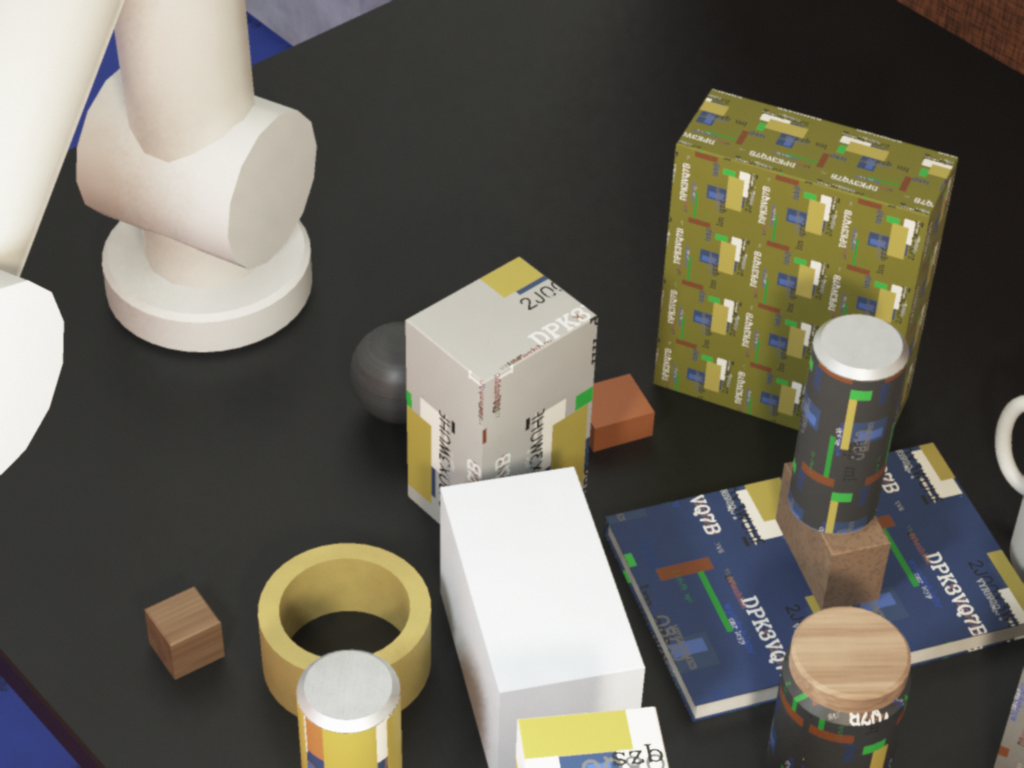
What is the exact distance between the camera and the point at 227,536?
53.50 inches

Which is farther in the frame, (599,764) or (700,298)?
(700,298)

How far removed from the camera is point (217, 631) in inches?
50.04

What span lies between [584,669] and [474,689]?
0.333ft

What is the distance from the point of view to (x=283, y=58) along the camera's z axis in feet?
5.654

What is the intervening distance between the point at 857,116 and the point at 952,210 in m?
0.126

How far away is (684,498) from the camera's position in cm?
139.1

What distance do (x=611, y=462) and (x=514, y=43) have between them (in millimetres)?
469

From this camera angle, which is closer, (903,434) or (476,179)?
(903,434)

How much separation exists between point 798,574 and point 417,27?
25.32 inches

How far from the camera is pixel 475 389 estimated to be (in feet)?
4.111

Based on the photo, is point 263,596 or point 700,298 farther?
point 700,298

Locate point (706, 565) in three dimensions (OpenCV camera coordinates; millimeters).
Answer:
(119, 111, 1329)

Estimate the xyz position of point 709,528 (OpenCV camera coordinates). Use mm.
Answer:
(123, 90, 1351)

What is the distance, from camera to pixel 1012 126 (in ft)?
5.515

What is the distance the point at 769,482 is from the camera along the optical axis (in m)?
1.381

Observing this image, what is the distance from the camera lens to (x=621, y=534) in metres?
1.346
